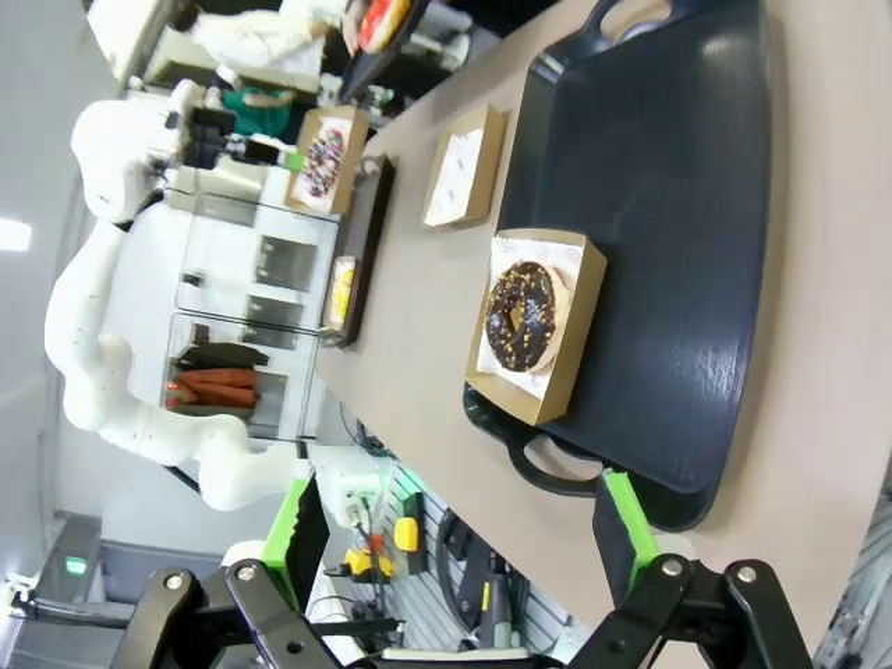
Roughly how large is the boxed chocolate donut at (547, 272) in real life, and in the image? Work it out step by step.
Actual size ~ 15.2 cm
Opposite edges: (515, 415), (554, 230)
Size in the image = sqrt((554 - 515)**2 + (415 - 230)**2) = 189 px
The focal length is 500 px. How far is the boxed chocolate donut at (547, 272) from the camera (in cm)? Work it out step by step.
Distance from the camera = focal length * actual size / size in the image = 500 * 15.2 / 189 = 40.2 cm
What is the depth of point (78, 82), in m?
2.525
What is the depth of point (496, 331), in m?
0.434
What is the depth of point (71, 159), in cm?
291.0
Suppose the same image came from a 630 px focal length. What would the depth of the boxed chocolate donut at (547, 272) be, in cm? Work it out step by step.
Distance from the camera = focal length * actual size / size in the image = 630 * 15.2 / 189 = 50.7 cm
